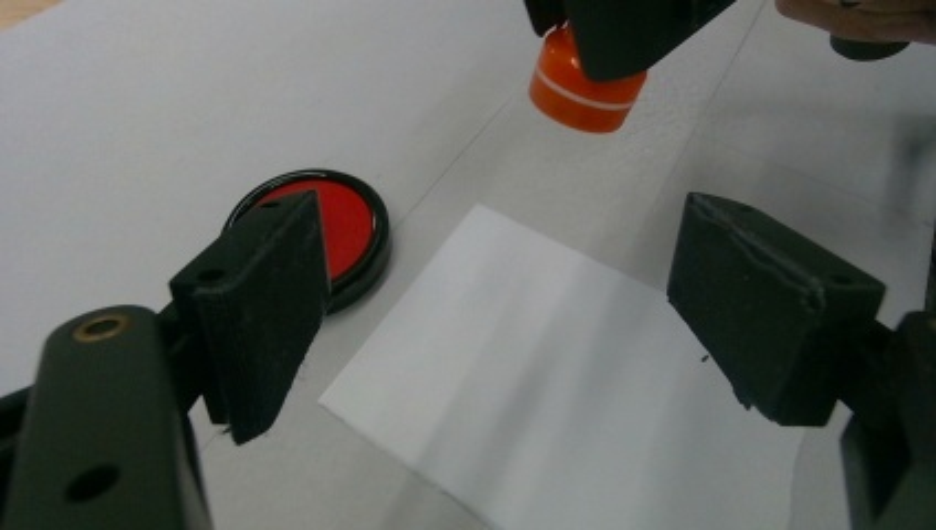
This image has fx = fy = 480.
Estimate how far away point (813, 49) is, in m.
0.280
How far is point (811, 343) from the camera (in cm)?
6.1
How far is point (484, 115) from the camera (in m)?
0.248
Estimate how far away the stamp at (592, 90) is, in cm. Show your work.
Actual size: about 2.5 cm
Opposite edges: (538, 60), (628, 110)
Apparent size = sqrt((628 - 538)^2 + (110 - 60)^2) = 103 px
Distance = focal length * actual size / apparent size = 480 * 2.5 / 103 = 11.7 cm
